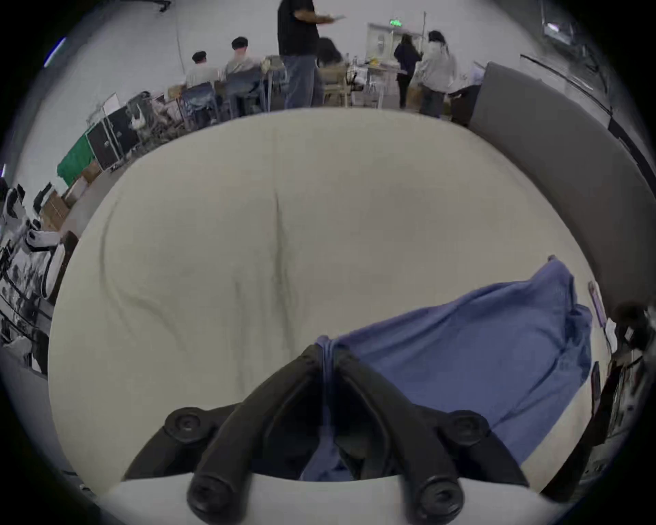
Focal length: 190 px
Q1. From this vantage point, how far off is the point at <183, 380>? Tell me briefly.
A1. The range from the camera to the point at <183, 380> is 166 millimetres.

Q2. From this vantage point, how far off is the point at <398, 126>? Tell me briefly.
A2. The range from the camera to the point at <398, 126> is 612 millimetres.

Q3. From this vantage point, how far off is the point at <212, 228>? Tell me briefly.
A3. The range from the camera to the point at <212, 228> is 295 millimetres.

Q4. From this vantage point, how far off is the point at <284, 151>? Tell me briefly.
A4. The range from the camera to the point at <284, 151> is 444 millimetres.

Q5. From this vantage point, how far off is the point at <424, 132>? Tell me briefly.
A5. The range from the camera to the point at <424, 132> is 602 millimetres.

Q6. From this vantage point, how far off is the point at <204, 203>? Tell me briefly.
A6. The range from the camera to the point at <204, 203> is 335 millimetres.

